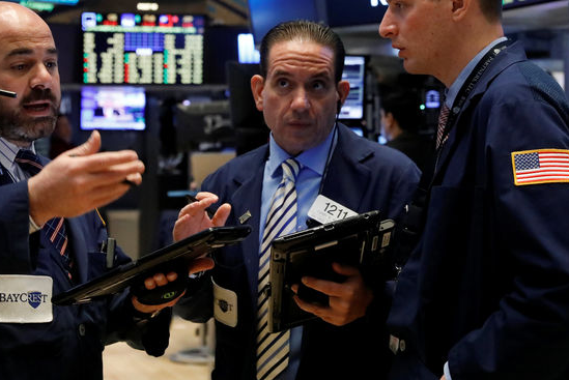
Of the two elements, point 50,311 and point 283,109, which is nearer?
point 50,311

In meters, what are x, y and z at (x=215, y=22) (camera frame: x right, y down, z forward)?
(-0.82, -1.99, 10.08)

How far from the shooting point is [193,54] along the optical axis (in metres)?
9.11

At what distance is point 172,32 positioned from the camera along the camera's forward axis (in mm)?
8984

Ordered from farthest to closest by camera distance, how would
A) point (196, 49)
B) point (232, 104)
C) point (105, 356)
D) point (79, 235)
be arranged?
point (196, 49) > point (105, 356) > point (232, 104) > point (79, 235)

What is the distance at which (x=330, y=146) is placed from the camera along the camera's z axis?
2.46m

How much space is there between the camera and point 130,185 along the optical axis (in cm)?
158

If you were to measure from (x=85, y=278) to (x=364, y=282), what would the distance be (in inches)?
26.2

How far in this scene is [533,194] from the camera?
1.57 m

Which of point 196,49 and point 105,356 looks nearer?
point 105,356

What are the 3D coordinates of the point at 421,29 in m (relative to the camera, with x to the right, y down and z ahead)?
(0.30, -0.35, 1.86)

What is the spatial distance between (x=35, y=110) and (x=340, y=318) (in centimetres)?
87

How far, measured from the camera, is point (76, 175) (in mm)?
1471

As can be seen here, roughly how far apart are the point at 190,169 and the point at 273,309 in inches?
248

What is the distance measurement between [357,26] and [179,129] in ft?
10.9

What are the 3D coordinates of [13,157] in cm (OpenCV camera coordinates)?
(-65, -8, 201)

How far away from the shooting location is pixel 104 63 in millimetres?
8779

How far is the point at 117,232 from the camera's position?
9807mm

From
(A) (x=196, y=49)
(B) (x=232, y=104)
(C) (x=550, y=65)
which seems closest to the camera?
(B) (x=232, y=104)

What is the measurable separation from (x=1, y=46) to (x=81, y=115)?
7900 millimetres

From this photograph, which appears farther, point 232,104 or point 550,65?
point 550,65

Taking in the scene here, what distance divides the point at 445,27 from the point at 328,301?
0.70 meters

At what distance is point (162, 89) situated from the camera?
32.3ft
